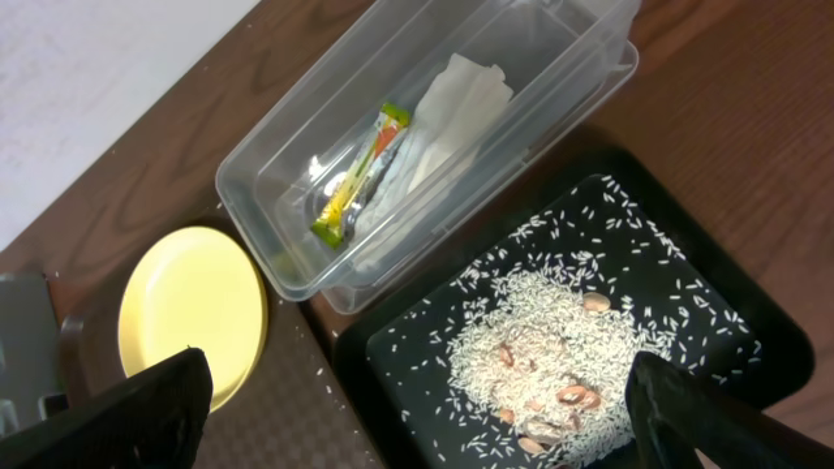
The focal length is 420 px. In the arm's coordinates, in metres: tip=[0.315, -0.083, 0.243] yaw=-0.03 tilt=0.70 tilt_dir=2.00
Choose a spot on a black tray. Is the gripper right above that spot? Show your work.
Black tray: at (386, 388)
Going straight down, the gripper lands at: (527, 336)
Offset right in the image ≈ -0.117 m
Offset up in the image ≈ -0.046 m
Image right, in the arm's axes = (cos(yaw), sin(yaw)) = (cos(-0.03), sin(-0.03)) = (1.000, -0.030)
Image up, in the arm's axes = (-sin(yaw), cos(yaw)) = (0.030, 1.000)
Move = offset right × image right + offset up × image up = -0.117 × (1.000, -0.030) + (-0.046) × (0.030, 1.000) = (-0.118, -0.042) m
New position = tip + move = (0.315, -0.083) + (-0.118, -0.042) = (0.197, -0.125) m
Length of the move = √((-0.118)² + (-0.042)²) = 0.125 m
Lined up (within 0.02 m)? 0.125 ≥ 0.02, so no
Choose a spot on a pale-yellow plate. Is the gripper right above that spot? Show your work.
Pale-yellow plate: at (192, 301)
Going straight down, the gripper lands at: (527, 336)
Offset right in the image ≈ -0.336 m
Offset up in the image ≈ 0.026 m
Image right, in the arm's axes = (cos(yaw), sin(yaw)) = (cos(-0.03), sin(-0.03)) = (1.000, -0.030)
Image up, in the arm's axes = (-sin(yaw), cos(yaw)) = (0.030, 1.000)
Move = offset right × image right + offset up × image up = -0.336 × (1.000, -0.030) + 0.026 × (0.030, 1.000) = (-0.335, 0.036) m
New position = tip + move = (0.315, -0.083) + (-0.335, 0.036) = (-0.020, -0.047) m
Length of the move = √((-0.335)² + 0.036²) = 0.337 m
Lined up (within 0.02 m)? 0.337 ≥ 0.02, so no
